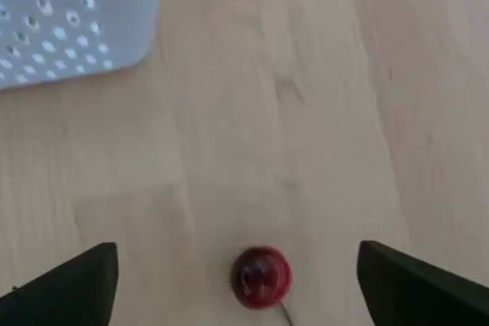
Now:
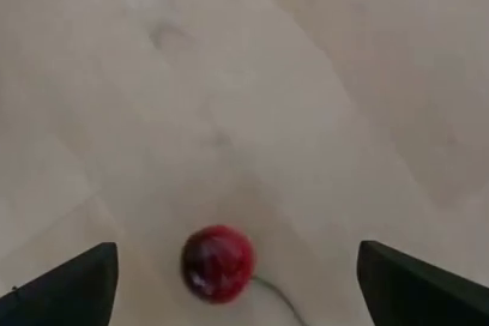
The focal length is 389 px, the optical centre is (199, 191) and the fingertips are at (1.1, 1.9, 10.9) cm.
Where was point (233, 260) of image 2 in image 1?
[275, 278]
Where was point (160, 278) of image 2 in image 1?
[207, 272]
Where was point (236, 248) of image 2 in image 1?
[280, 269]
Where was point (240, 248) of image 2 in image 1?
[283, 270]
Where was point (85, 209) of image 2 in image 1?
[170, 190]
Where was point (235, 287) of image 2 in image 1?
[267, 300]
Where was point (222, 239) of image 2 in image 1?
[273, 258]
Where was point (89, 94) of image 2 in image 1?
[210, 107]
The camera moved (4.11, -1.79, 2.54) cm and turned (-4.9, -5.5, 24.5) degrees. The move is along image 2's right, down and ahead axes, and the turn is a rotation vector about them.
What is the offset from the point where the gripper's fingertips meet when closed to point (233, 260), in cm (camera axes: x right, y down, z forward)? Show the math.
Same point in image 1: (275, 278)
Lens distortion: small
With the camera's turn undone = (275, 278) rotated by (4.9, 5.5, -24.5) degrees = (335, 199)
Shift in x = 335 − 233 = 102 px
Pixels from centre = 335 − 199 = 136 px
Depth = (focal length × move right − pixels from centre × move ahead) ÷ shift = (389 × 4.11 − 136 × 2.54) ÷ 102 = (1598.79 − 345.44) ÷ 102 = 1253.35 ÷ 102 = 12.3 cm
Right of the camera = (x − centre x) × depth ÷ focal length = (233 − 199) × 12.3 ÷ 389 = 1.1 cm
Down from the camera = (y − centre y) × depth ÷ focal length = (260 − 191) × 12.3 ÷ 389 = 2.2 cm
From the fingertips = (right, down, depth) − fingertips = (1.1, 2.2, 12.3) − (1.1, 1.9, 10.9) = (0.0, 0.3, 1.4) cm
Between the fingers? maybe
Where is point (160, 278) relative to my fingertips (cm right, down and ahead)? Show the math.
Same point in image 1: (207, 272)
Lens distortion: small
With the camera's turn undone = (207, 272) rotated by (4.9, 5.5, -24.5) degrees = (269, 221)
Shift in x = 269 − 160 = 109 px
Pixels from centre = 269 − 199 = 70 px
Depth = (focal length × move right − pixels from centre × move ahead) ÷ shift = (389 × 4.11 − 70 × 2.54) ÷ 109 = (1598.79 − 177.8) ÷ 109 = 1420.99 ÷ 109 = 13.0 cm
Right of the camera = (x − centre x) × depth ÷ focal length = (160 − 199) × 13.0 ÷ 389 = -1.3 cm
Down from the camera = (y − centre y) × depth ÷ focal length = (278 − 191) × 13.0 ÷ 389 = 2.9 cm
From the fingertips = (right, down, depth) − fingertips = (-1.3, 2.9, 13.0) − (1.1, 1.9, 10.9) = (-2.4, 1.0, 2.1) cm
Between the fingers? no
